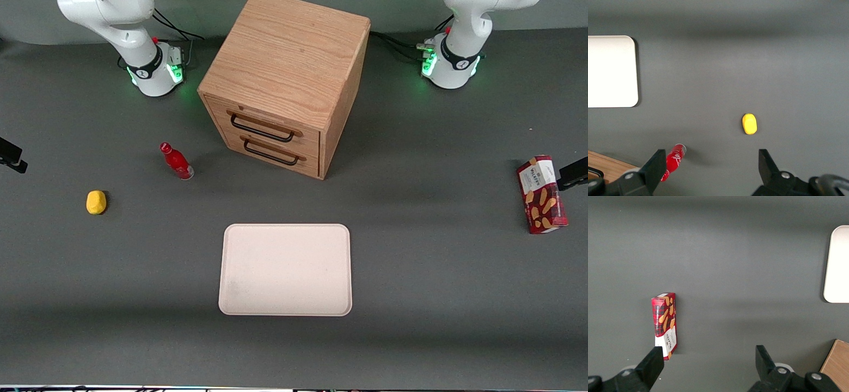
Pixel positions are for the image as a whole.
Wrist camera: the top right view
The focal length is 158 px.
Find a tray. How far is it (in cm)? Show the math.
Pixel: (612, 71)
Edges: (613, 35), (613, 107)
Span in pixels = 107 - 35 = 72 px
True span ≈ 27.1 cm
Depth = focal length * true span / span in pixels = 158 * 27.1 / 72 = 59.5 cm
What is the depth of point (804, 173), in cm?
64.1
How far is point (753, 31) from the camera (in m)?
0.58
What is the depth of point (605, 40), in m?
0.58
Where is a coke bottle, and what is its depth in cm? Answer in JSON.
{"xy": [674, 160], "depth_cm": 51.7}
